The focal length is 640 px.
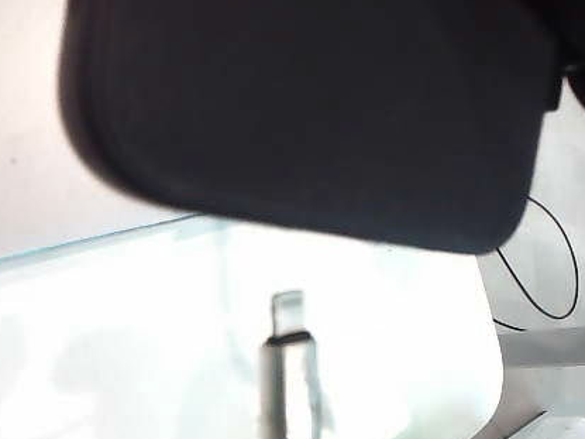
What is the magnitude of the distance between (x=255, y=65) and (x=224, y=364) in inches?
9.84

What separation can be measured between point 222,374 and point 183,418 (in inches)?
1.11

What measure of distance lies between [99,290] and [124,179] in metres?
0.217

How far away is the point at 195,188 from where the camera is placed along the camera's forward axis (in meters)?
0.078

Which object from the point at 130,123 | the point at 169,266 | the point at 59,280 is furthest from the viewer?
the point at 169,266

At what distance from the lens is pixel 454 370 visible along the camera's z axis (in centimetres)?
43.3

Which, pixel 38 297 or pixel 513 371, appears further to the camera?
pixel 513 371

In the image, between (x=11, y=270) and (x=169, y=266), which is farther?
(x=169, y=266)

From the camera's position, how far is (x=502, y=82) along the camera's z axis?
0.108m

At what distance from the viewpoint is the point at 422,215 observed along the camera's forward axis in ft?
0.325

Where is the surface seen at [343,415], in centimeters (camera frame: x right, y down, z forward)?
(2.9, 11.1, 35.7)

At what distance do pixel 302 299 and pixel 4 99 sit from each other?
0.174 meters

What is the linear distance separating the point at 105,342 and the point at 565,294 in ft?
6.162

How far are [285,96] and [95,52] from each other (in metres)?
0.023

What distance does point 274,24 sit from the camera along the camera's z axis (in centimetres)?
8.2

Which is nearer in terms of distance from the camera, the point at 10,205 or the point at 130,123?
the point at 130,123

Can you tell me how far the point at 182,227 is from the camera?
0.314 m

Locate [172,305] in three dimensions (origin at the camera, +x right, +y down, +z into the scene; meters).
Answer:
(-0.055, 0.040, 0.301)

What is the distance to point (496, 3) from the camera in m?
0.106

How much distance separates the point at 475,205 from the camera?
10.6cm

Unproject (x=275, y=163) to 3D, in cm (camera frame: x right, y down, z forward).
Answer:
(-0.2, -0.7, 8.3)

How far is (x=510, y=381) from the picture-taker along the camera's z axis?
1.553m

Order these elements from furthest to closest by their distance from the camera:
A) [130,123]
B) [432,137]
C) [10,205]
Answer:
[10,205] > [432,137] > [130,123]
